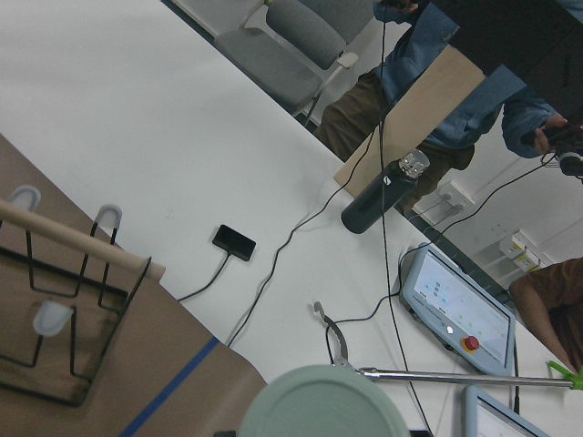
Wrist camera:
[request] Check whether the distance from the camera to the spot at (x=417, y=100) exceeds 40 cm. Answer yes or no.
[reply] Yes
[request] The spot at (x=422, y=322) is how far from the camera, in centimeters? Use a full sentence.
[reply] The spot at (x=422, y=322) sits 81.9 cm from the camera.
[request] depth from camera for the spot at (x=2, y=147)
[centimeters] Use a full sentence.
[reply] The z-distance from the camera to the spot at (x=2, y=147) is 49.8 cm.
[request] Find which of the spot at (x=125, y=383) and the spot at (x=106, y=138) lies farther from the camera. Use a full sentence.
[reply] For the spot at (x=125, y=383) versus the spot at (x=106, y=138), the deeper object is the spot at (x=106, y=138).
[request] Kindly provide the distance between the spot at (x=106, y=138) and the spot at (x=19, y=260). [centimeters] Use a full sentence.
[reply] In the real scene, the spot at (x=106, y=138) and the spot at (x=19, y=260) are separated by 29.0 cm, point to point.
